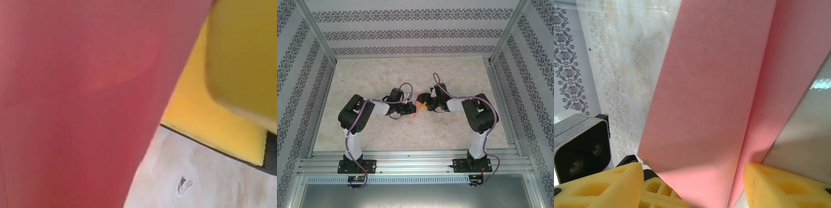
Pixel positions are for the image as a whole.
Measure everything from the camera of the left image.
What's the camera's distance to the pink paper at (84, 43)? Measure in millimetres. 93 mm
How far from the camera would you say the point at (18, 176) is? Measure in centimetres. 8.2 cm
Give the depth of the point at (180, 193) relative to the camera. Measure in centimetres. 15.5 cm
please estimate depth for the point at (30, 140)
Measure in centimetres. 8.4 cm
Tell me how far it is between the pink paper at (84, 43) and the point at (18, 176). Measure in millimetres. 38 mm
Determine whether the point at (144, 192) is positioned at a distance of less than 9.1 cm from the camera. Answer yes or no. No
